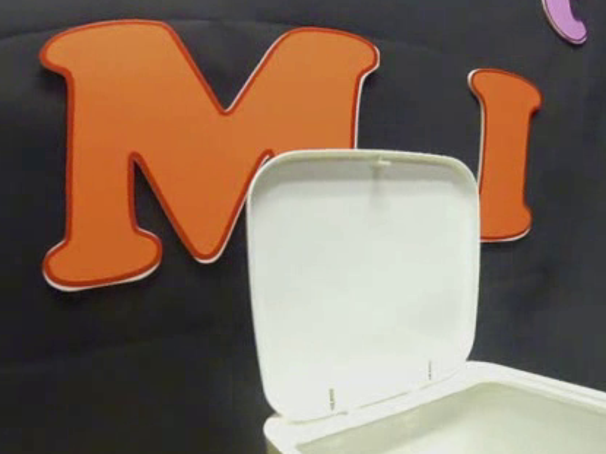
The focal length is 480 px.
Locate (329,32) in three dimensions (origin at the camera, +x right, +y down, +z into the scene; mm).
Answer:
(25, -279, 539)

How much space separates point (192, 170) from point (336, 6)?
30.7 centimetres

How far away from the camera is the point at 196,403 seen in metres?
0.49

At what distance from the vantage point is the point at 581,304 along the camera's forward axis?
82.0 centimetres

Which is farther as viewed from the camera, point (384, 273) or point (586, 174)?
point (586, 174)

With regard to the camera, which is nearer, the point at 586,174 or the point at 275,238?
the point at 275,238

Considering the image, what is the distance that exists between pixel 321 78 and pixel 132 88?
0.21 metres

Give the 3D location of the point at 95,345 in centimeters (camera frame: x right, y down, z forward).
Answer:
(-21.7, 12.4, 43.6)

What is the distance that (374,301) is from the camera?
0.34 metres

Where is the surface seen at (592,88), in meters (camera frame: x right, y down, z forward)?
(0.594, -0.393, 0.847)

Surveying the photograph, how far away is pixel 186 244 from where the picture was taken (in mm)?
479

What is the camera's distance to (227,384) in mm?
509

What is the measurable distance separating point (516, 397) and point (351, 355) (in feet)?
0.45

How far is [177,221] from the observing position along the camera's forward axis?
0.47 m

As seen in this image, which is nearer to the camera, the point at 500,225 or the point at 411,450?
the point at 411,450

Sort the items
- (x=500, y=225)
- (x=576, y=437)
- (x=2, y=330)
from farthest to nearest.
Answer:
(x=500, y=225) > (x=2, y=330) > (x=576, y=437)

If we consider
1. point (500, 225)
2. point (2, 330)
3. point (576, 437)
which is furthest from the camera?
point (500, 225)

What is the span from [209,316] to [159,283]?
2.80 inches

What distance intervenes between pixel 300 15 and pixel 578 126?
621mm

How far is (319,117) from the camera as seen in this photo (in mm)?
538

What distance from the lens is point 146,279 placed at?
461 mm

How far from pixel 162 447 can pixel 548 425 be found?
0.42 meters

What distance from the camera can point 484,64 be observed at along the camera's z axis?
2.216ft
